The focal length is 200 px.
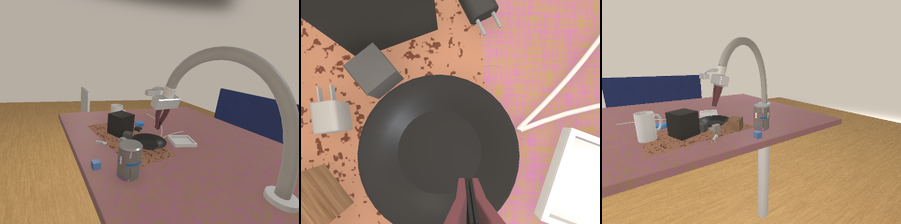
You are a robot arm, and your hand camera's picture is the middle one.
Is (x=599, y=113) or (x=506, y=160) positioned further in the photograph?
(x=599, y=113)

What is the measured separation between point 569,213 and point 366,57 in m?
0.259

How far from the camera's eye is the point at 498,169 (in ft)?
0.659

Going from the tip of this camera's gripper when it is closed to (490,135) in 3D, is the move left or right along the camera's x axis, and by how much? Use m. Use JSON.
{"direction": "right", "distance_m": 0.030}

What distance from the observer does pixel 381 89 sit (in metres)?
0.198

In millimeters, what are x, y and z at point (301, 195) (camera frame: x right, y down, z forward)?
(-123, 69, 164)

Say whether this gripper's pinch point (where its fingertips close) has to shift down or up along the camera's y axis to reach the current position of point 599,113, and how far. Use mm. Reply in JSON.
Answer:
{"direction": "up", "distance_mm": 51}

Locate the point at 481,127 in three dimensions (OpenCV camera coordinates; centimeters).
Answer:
(3.2, 1.6, 21.0)

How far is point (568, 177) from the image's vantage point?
212 millimetres

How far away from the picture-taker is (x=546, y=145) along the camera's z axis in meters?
0.217

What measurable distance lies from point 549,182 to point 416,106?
0.522 feet

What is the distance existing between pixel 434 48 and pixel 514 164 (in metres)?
0.149

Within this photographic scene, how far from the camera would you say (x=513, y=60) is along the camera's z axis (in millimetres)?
222

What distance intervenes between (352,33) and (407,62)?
6.2cm

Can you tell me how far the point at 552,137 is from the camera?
8.55 inches

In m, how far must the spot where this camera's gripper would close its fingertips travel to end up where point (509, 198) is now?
0.104

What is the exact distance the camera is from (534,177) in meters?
0.215

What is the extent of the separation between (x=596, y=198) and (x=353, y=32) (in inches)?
11.42

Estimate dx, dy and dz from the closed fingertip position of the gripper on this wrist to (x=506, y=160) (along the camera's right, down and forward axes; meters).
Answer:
(0.044, -0.004, 0.067)

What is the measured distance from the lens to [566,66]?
0.727ft

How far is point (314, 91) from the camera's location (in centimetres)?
21.8

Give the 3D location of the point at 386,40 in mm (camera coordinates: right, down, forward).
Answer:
(-66, -74, 204)

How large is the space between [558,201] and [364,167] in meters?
0.203

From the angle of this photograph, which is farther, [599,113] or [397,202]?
[599,113]
